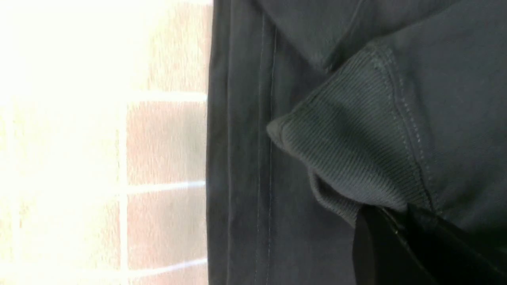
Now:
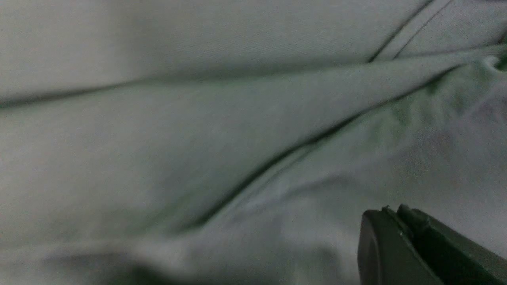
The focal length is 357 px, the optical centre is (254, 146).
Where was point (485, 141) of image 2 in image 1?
out of view
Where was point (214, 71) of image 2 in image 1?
out of view
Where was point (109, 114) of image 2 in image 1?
out of view
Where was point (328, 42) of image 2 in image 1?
out of view
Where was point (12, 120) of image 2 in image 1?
out of view
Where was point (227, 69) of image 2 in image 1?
out of view
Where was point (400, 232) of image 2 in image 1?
on the gripper
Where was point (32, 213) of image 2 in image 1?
out of view
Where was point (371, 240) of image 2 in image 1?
on the gripper
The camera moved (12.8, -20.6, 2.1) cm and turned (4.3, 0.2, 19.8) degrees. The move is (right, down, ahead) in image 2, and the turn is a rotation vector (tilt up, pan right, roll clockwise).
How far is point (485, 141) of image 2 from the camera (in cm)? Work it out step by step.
Match in image 1: out of view, so can't triangulate
Estimated depth: about 18.6 cm
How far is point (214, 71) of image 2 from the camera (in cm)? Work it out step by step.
Match in image 1: out of view, so can't triangulate
Estimated depth: about 15.2 cm
